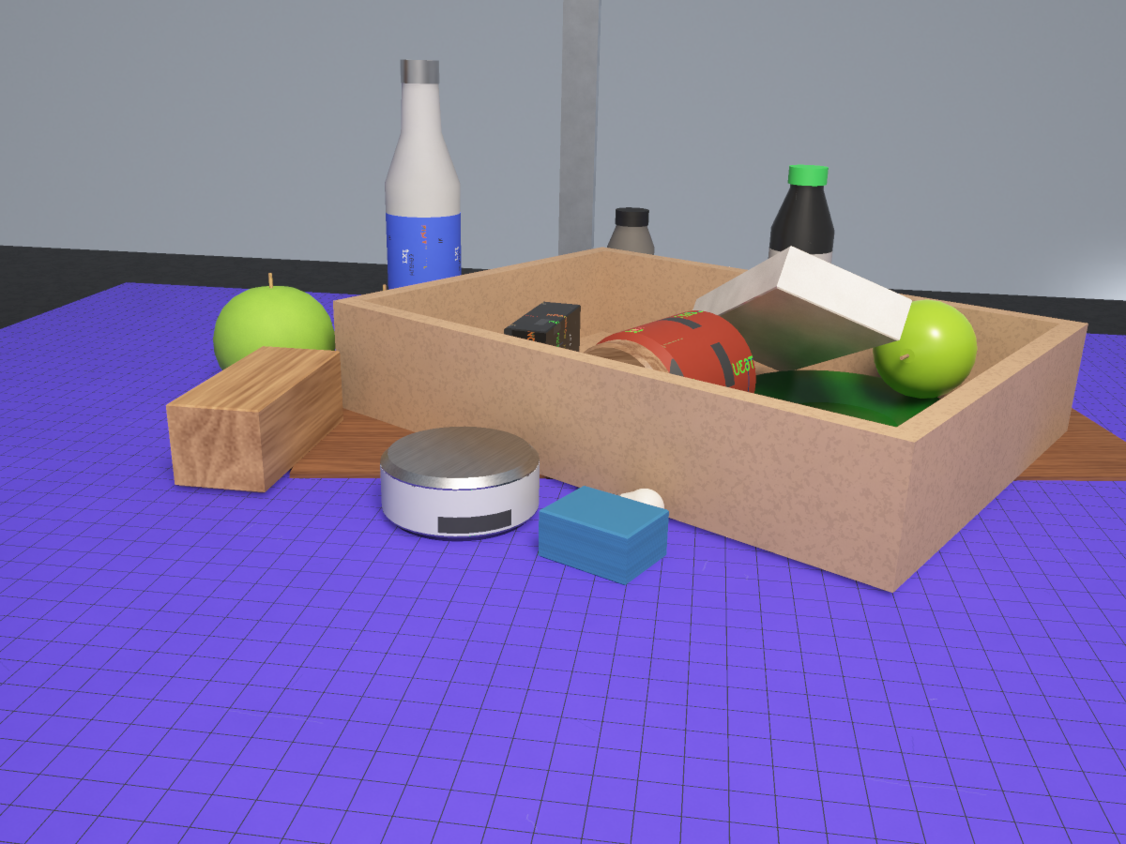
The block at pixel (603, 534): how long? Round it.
Maybe 7cm.
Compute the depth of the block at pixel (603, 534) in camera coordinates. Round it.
It's roughly 48cm from the lens.
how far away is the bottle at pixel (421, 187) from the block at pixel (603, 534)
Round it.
My estimate is 41cm.
